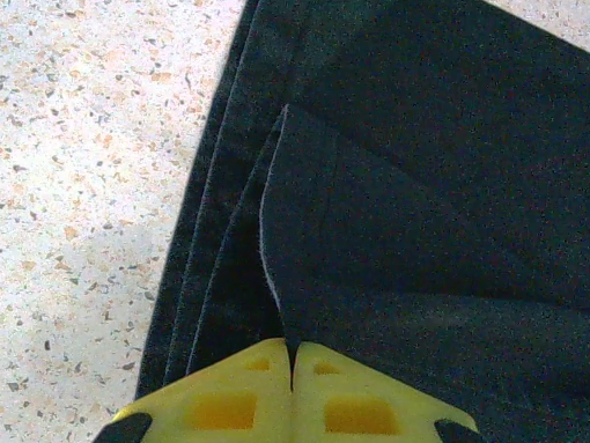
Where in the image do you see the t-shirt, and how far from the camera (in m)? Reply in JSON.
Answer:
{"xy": [448, 193], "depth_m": 0.218}

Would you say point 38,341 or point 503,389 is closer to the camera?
point 38,341

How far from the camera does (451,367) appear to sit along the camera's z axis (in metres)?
0.20

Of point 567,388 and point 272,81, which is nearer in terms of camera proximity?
point 272,81

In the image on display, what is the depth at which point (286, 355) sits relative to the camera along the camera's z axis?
84mm

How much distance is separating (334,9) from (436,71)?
0.06 meters

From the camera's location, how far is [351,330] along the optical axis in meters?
0.18

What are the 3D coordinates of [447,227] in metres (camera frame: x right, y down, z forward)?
(0.071, 0.003, 0.213)

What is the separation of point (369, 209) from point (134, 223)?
98mm

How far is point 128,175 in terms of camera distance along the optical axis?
6.60 inches

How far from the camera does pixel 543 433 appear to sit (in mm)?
212

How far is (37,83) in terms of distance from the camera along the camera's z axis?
15.8cm

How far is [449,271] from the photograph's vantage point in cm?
21.1

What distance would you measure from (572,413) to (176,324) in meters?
0.19

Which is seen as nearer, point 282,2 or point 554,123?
point 282,2

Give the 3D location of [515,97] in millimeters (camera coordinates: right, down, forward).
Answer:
(117, -66, 238)

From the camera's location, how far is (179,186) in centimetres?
17.4

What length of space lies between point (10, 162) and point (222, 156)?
0.07 m
